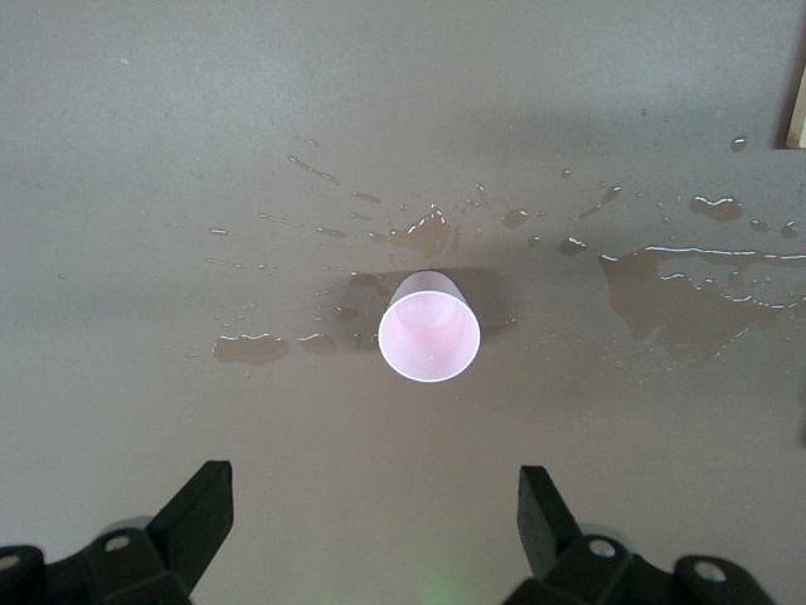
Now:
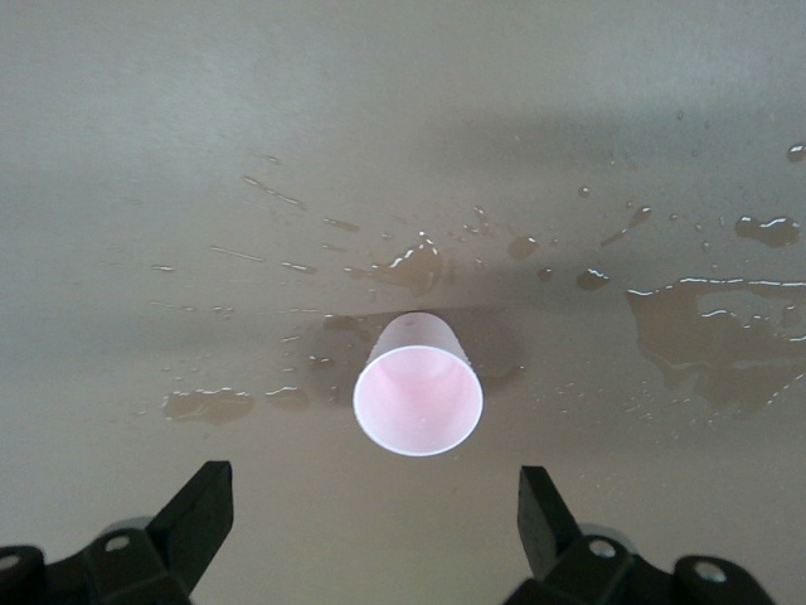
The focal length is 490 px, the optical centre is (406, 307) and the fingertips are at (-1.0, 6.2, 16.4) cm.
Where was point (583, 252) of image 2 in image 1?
[565, 223]
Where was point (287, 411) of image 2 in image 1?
[317, 354]
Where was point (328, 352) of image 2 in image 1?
[352, 304]
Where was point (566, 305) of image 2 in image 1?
[550, 267]
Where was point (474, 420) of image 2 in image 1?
[473, 353]
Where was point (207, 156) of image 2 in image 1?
[259, 139]
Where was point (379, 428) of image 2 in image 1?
[396, 360]
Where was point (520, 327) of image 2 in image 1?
[512, 285]
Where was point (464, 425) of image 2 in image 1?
[465, 357]
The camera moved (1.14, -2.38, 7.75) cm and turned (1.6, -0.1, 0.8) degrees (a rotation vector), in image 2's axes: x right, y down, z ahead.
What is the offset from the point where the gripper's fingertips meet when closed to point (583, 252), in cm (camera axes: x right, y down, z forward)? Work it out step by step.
Same point in image 1: (565, 223)
Lens distortion: small
Corrected for the turn = (565, 223) rotated by (-1.6, 0.1, -0.8) degrees = (564, 235)
Shift in x = 564 - 583 = -19 px
Pixels from centre = 564 - 406 = 158 px
Depth = (focal length * move right - pixels from centre * move ahead) / shift = (490 * 1.14 - 158 * 7.75) / (-19) = (558.6 - 1224.5) / (-19) = -665.9 / (-19) = 35.0 cm
Right of the camera = (x - centre x) * depth / focal length = (583 - 406) * 35.0 / 490 = 12.6 cm
Down from the camera = (y - centre y) * depth / focal length = (252 - 307) * 35.0 / 490 = -3.9 cm
From the fingertips = (right, down, depth) - fingertips = (12.6, -3.9, 35.0) - (-1.0, 6.2, 16.4) = (13.6, -10.1, 18.6) cm
Between the fingers? no
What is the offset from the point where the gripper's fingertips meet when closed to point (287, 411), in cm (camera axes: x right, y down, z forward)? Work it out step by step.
Same point in image 1: (317, 354)
Lens distortion: small
Corrected for the turn = (317, 354) rotated by (-1.6, 0.1, -0.8) degrees = (318, 369)
Shift in y = 369 - 411 = -42 px
Pixels from centre = 369 - 307 = 62 px
Depth = (focal length * move down - pixels from centre * move ahead) / shift = (490 * (-2.38) - 62 * 7.75) / (-42) = (-1166.2 - 480.5) / (-42) = -1646.7 / (-42) = 39.2 cm
Right of the camera = (x - centre x) * depth / focal length = (287 - 406) * 39.2 / 490 = -9.5 cm
Down from the camera = (y - centre y) * depth / focal length = (411 - 307) * 39.2 / 490 = 8.3 cm
From the fingertips = (right, down, depth) - fingertips = (-9.5, 8.3, 39.2) - (-1.0, 6.2, 16.4) = (-8.5, 2.1, 22.8) cm
Between the fingers? no
